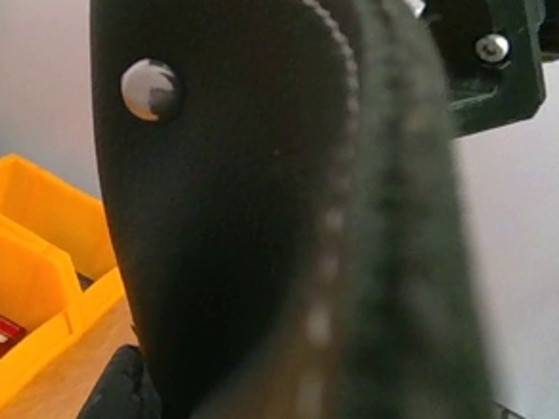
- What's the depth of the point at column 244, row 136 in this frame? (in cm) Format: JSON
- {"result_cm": 6.8}
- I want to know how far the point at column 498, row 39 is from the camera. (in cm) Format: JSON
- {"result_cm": 17.3}
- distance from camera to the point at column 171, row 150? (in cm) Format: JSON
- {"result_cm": 7.4}
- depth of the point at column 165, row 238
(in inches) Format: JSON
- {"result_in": 3.0}
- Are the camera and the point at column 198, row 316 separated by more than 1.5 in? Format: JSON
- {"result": true}
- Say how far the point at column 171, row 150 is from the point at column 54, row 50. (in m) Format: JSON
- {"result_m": 0.844}
